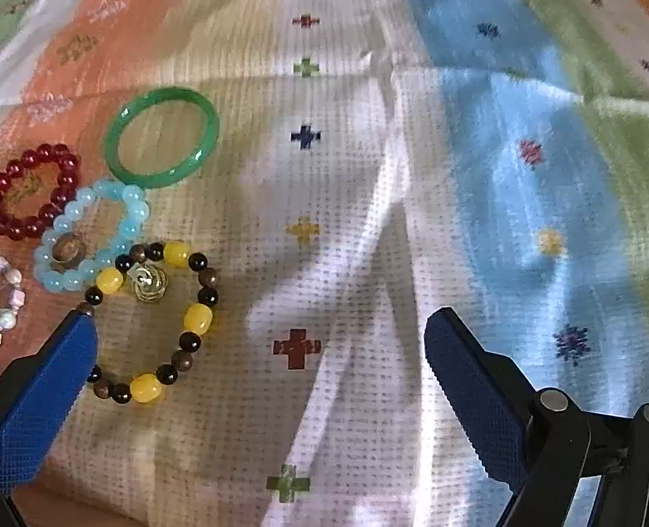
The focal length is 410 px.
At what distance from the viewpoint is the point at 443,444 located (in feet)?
0.514

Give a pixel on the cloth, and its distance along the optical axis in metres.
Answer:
[504,169], 0.214 metres

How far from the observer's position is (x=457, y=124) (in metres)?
0.221

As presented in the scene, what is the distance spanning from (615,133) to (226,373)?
0.289 m

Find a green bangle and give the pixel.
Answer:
(163,145)

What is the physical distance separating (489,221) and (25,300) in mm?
250

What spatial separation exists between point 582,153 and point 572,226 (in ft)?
0.191

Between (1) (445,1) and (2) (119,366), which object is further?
(1) (445,1)

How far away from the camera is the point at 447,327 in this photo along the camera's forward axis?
10.8cm

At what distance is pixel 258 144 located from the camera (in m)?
0.216

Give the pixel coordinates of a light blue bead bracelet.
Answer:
(92, 236)

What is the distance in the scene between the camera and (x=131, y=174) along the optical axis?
0.209m

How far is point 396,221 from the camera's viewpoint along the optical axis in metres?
0.201

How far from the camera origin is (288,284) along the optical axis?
18.7 cm

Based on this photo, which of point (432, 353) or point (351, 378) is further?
point (351, 378)

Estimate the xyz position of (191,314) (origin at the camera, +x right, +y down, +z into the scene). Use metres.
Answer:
(-0.059, 0.024, 0.177)

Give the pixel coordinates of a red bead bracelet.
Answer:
[29,199]

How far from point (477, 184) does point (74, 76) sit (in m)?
0.291

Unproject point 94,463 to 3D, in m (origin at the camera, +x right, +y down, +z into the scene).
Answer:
(-0.098, 0.094, 0.148)

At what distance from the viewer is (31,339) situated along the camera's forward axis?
0.559ft

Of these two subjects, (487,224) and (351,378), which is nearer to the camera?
(351,378)
